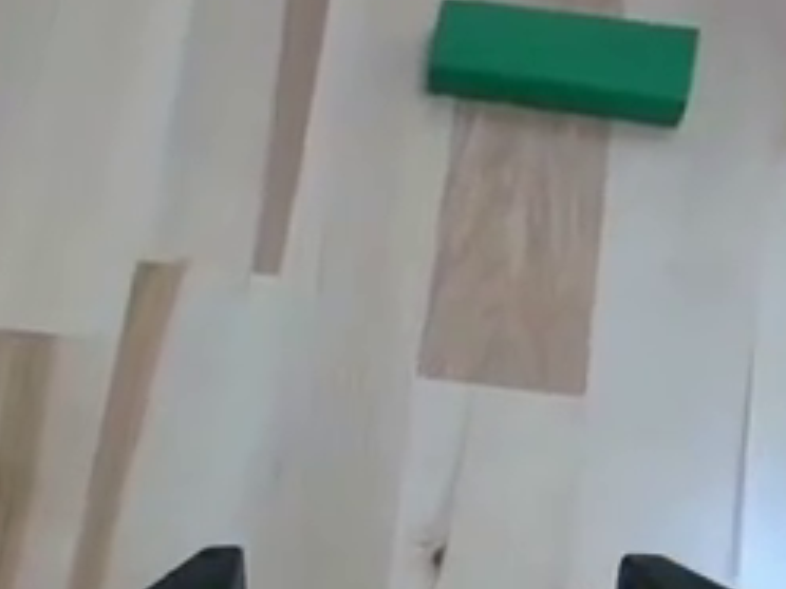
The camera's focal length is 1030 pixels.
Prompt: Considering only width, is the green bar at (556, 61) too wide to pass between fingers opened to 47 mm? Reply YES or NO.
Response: NO

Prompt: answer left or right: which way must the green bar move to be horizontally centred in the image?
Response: Left

